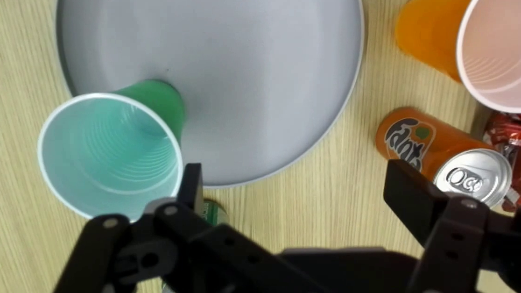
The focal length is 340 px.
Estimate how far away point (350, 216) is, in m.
0.37
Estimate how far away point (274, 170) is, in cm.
34.9
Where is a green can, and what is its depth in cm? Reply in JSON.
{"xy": [211, 211], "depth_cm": 34.1}
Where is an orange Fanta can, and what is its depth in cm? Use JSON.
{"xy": [413, 138], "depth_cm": 27.6}
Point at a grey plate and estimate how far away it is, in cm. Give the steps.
Pixel: (227, 56)
Opposite edges: (66, 79), (355, 79)
Apparent size = 355 − 66 = 289 px
Physical size ≈ 26.7 cm
Distance = focal length × physical size / apparent size = 340 × 26.7 / 289 = 31.4 cm
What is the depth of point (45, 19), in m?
0.30
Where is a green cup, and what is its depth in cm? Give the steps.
Pixel: (110, 154)
Opposite edges: (38, 153), (179, 158)
Apparent size = √((179 − 38)² + (158 − 153)²) = 141 px
Physical size ≈ 10.3 cm
Distance = focal length × physical size / apparent size = 340 × 10.3 / 141 = 24.8 cm
